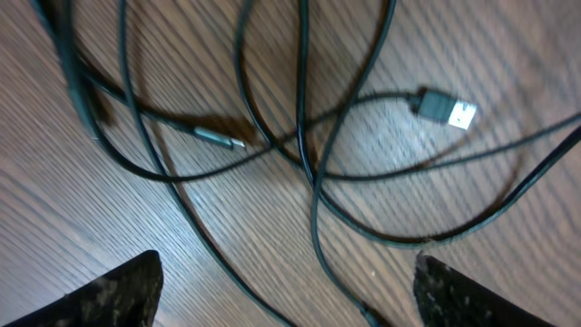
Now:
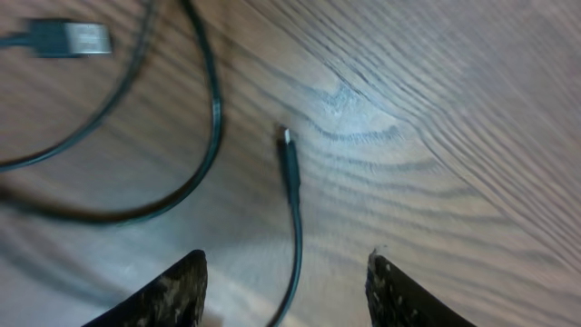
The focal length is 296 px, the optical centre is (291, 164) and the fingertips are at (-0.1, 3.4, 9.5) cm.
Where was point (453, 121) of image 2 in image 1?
out of view
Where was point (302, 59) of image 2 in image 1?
out of view
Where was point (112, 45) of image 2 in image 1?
[470, 123]
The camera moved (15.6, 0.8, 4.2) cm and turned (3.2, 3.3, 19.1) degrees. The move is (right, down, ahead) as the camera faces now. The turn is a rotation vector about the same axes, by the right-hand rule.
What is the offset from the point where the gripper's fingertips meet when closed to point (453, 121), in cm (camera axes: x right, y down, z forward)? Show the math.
Same point in image 1: out of view, so can't triangulate
Estimated depth ≈ 15.9 cm
Right of the camera = (x - centre x) × depth / focal length = (453 - 291) × 15.9 / 296 = 8.7 cm
Down from the camera = (y - centre y) × depth / focal length = (121 - 164) × 15.9 / 296 = -2.3 cm
Offset = (right, down, depth) - fingertips = (8.7, -2.3, 15.9) - (-0.1, 3.4, 9.5) = (8.8, -5.7, 6.4) cm
Would closing now pinch that exact spot? no
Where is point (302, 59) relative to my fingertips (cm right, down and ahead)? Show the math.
Same point in image 1: out of view, so can't triangulate
Estimated depth ≈ 14.2 cm
Right of the camera = (x - centre x) × depth / focal length = (302 - 291) × 14.2 / 296 = 0.5 cm
Down from the camera = (y - centre y) × depth / focal length = (59 - 164) × 14.2 / 296 = -5.0 cm
Offset = (right, down, depth) - fingertips = (0.5, -5.0, 14.2) - (-0.1, 3.4, 9.5) = (0.6, -8.4, 4.7) cm
Would closing now pinch that exact spot? no
